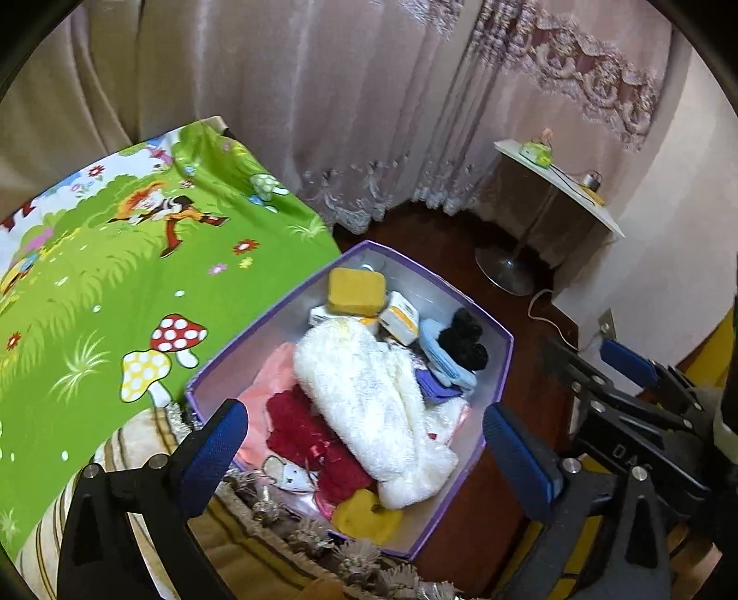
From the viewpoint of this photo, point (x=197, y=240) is 0.327 metres away.
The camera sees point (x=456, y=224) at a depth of 1.753 metres.
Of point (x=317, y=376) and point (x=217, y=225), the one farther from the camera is point (x=217, y=225).
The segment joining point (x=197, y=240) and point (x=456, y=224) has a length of 1.736 metres.
